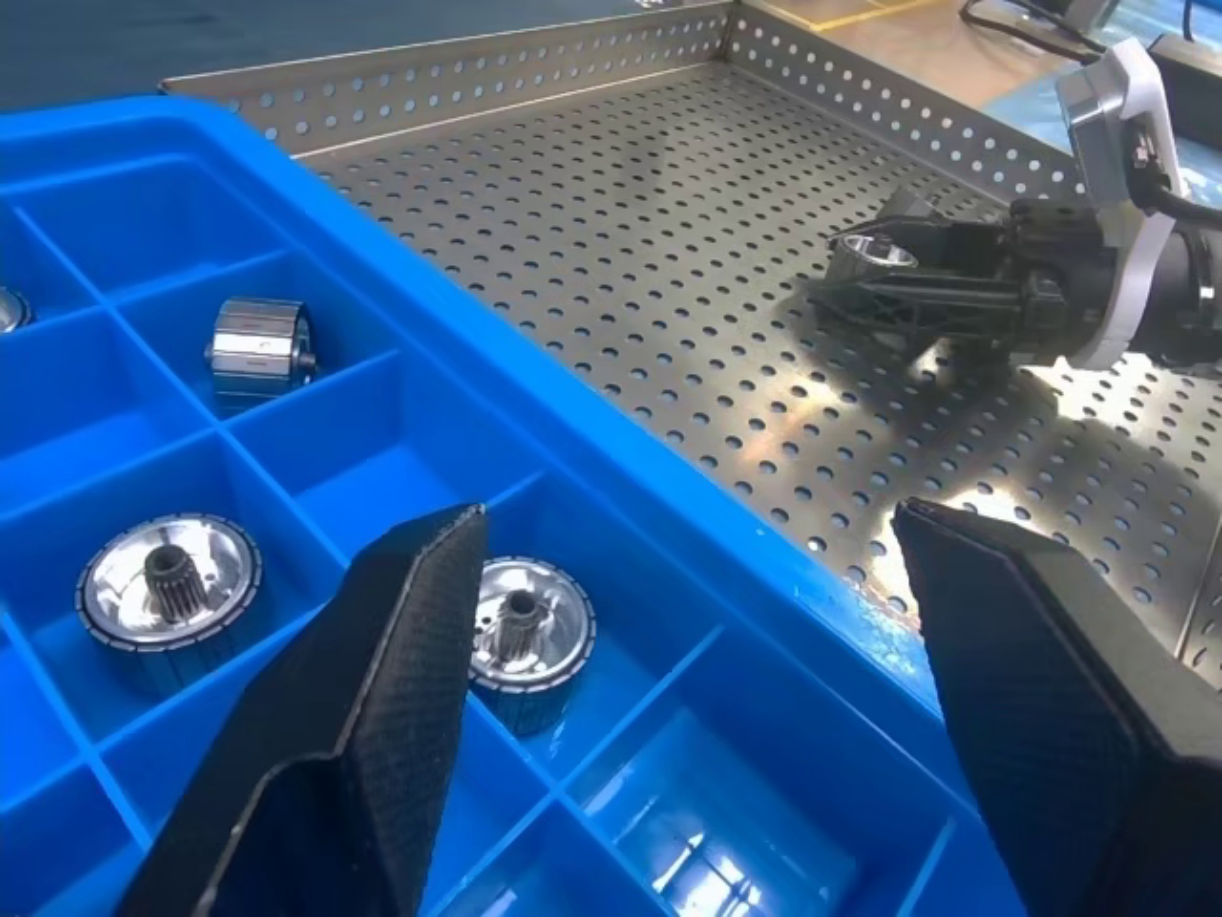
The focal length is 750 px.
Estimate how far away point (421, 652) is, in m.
0.076
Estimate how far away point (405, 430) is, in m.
0.216
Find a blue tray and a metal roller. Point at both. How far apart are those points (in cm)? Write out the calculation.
Blue tray: at (749, 759), depth ≈ 17.1 cm
Metal roller: at (537, 616), depth ≈ 16.1 cm
Offset in the image plane ≈ 5.9 cm
Depth offset = 17.1 - 16.1 = 1.0 cm
Distance = √(offset in the image plane² + depth offset²) = √(5.9² + 1.0²) = 6.0 cm
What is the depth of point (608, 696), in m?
0.180
